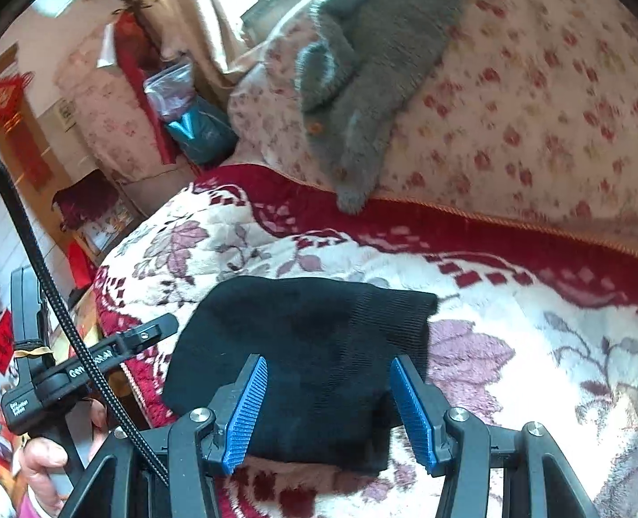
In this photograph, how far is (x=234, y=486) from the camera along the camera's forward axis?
172mm

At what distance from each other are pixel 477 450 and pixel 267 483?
19.6 cm

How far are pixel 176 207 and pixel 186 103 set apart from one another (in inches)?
18.72

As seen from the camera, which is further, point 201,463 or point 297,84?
point 297,84

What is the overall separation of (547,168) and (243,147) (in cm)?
84.5

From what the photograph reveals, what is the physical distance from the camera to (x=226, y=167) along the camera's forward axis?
70.7cm

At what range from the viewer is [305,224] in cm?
53.7

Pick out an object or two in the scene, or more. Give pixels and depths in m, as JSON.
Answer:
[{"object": "ribbed cuff", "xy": [416, 318], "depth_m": 0.159}]

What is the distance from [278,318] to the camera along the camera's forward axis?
0.769ft

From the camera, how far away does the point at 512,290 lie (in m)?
0.232

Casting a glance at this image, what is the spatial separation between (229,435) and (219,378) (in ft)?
0.534

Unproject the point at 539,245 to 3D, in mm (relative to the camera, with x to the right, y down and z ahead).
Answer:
(281, -27, 270)

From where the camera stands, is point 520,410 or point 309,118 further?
point 309,118

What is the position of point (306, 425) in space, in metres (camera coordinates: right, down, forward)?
(-0.008, 0.092, 0.133)

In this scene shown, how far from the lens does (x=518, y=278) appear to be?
0.242 metres

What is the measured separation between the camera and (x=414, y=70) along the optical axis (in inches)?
13.80

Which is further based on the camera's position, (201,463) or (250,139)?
(250,139)

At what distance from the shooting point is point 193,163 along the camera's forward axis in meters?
1.084
